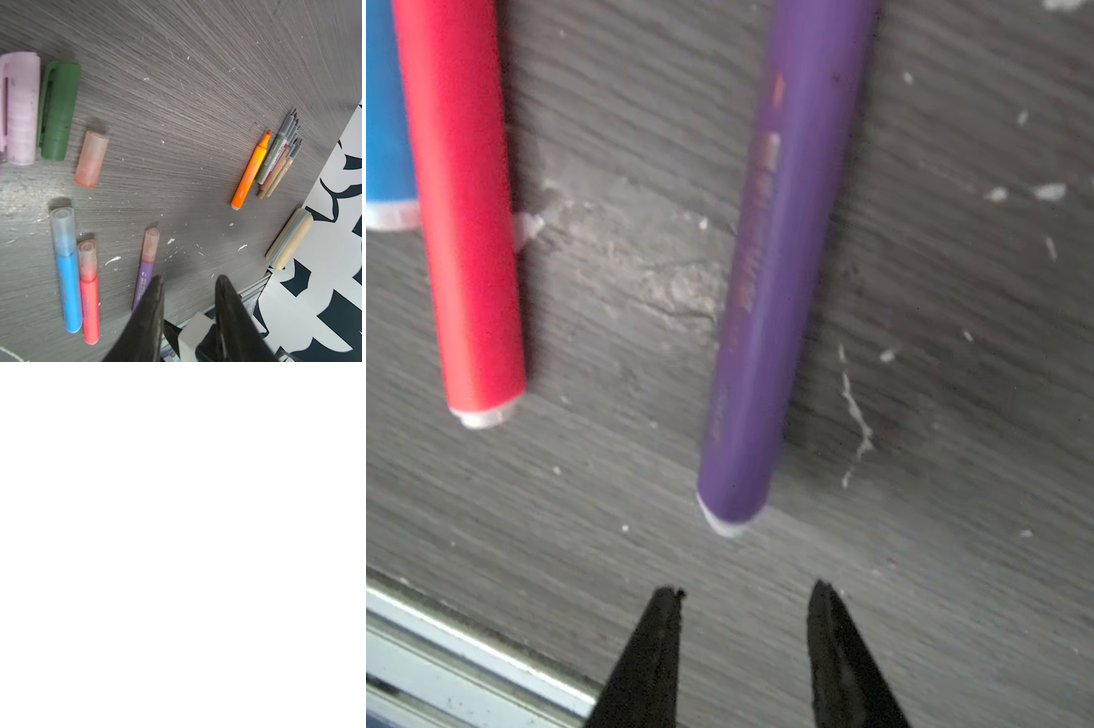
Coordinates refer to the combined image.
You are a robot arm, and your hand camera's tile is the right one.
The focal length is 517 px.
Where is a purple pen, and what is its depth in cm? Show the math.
Position in the image: (778, 234)
Edge pixels: (746, 177), (836, 197)
Apparent size = sqrt((836 - 746)^2 + (197 - 177)^2) = 92 px
Real size ≈ 1.5 cm
Depth = focal length * real size / apparent size = 517 * 1.5 / 92 = 8.4 cm
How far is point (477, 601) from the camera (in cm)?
15.1
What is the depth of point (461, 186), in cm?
9.2
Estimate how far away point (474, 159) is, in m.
0.092
